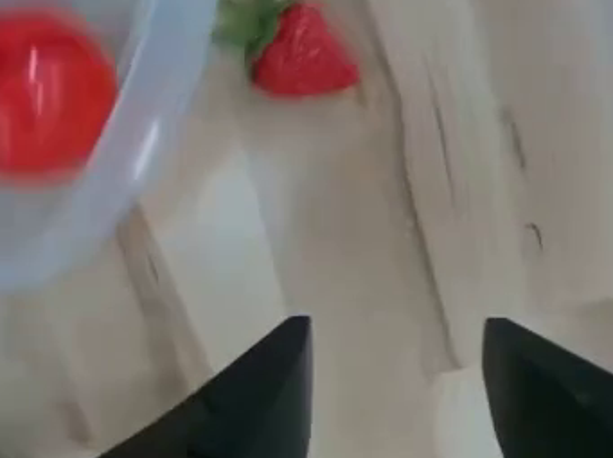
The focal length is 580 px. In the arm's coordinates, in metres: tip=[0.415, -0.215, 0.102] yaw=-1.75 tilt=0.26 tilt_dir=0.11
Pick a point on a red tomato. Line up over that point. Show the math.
Red tomato: pixel (9, 74)
Spot straight below the gripper: (409, 266)
Offset right in the image ≈ -0.111 m
Offset up in the image ≈ 0.060 m
Image right, in the arm's axes = (cos(yaw), sin(yaw)) = (cos(-1.75), sin(-1.75)) = (-0.178, -0.984)
Image up, in the arm's axes = (-sin(yaw), cos(yaw)) = (0.984, -0.178)
Move = offset right · image right + offset up · image up = -0.111 · (-0.178, -0.984) + 0.060 · (0.984, -0.178) = (0.079, 0.099) m
Goal = tip + move = (0.415, -0.215) + (0.079, 0.099) = (0.494, -0.116) m
Distance to move = √(0.079² + 0.099²) = 0.127 m
Lined up to begin with (within 0.02 m)? 0.127 ≥ 0.02, so no
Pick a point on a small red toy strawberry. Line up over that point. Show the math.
Small red toy strawberry: pixel (301, 65)
Spot straight below the gripper: (409, 266)
Offset right in the image ≈ -0.038 m
Offset up in the image ≈ 0.069 m
Image right, in the arm's axes = (cos(yaw), sin(yaw)) = (cos(-1.75), sin(-1.75)) = (-0.178, -0.984)
Image up, in the arm's axes = (-sin(yaw), cos(yaw)) = (0.984, -0.178)
Move = offset right · image right + offset up · image up = -0.038 · (-0.178, -0.984) + 0.069 · (0.984, -0.178) = (0.075, 0.025) m
Goal = tip + move = (0.415, -0.215) + (0.075, 0.025) = (0.490, -0.190) m
Distance to move = √(0.075² + 0.025²) = 0.079 m
Lined up to begin with (within 0.02 m)? 0.079 ≥ 0.02, so no
